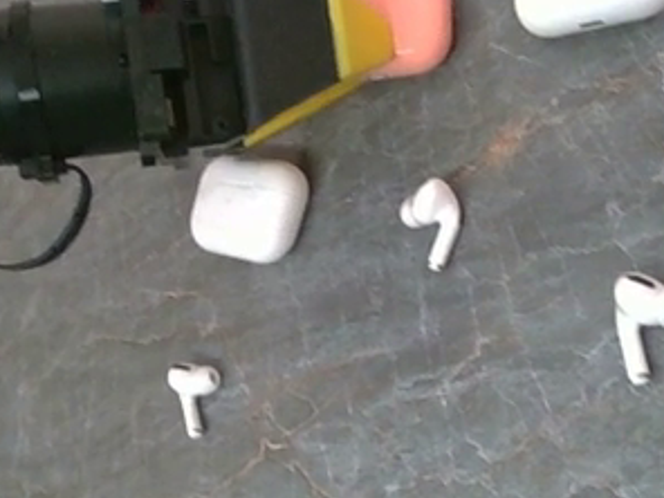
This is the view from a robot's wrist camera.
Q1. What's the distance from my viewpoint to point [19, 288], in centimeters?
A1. 51.6 centimeters.

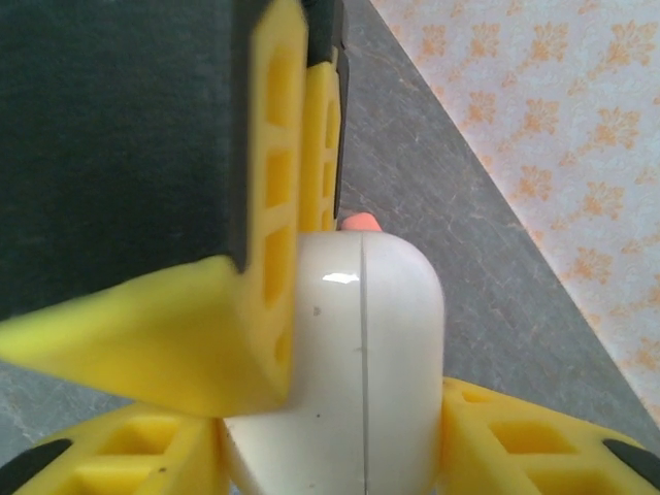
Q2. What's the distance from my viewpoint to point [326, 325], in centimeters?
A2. 6.8 centimeters.

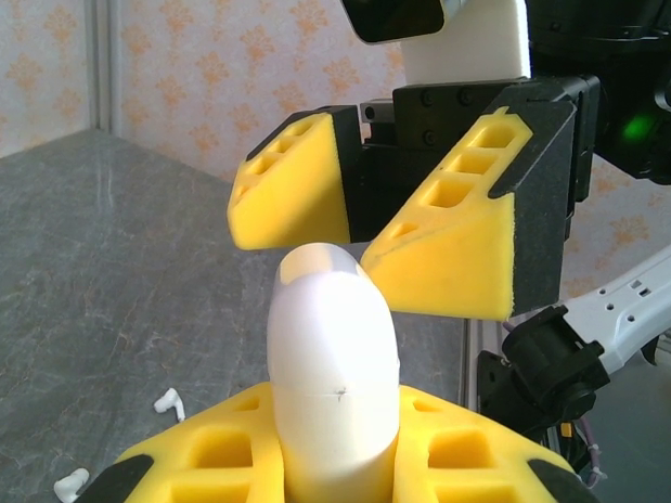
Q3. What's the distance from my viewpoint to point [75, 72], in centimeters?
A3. 70.5 centimeters.

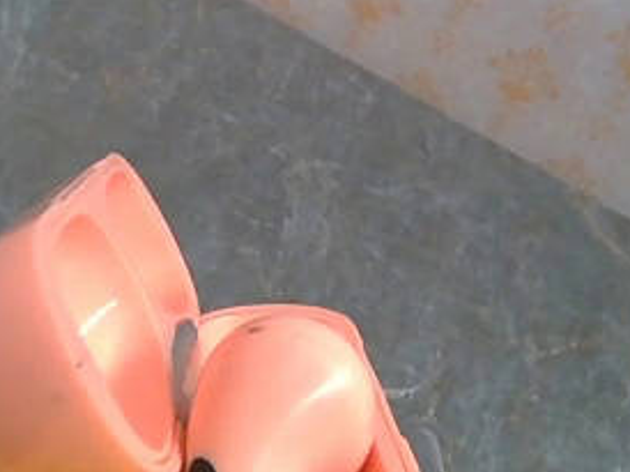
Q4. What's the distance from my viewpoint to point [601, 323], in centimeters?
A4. 55.4 centimeters.

